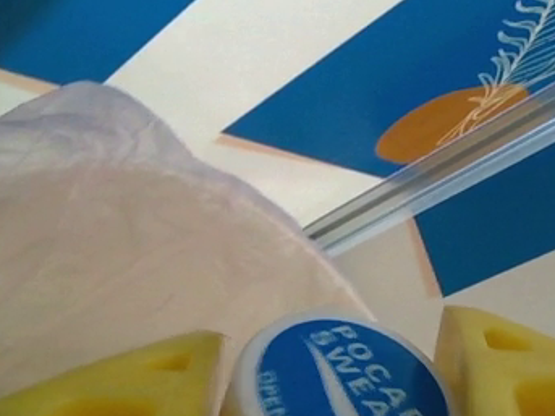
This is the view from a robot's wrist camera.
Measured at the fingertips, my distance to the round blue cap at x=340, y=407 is 2.3cm.
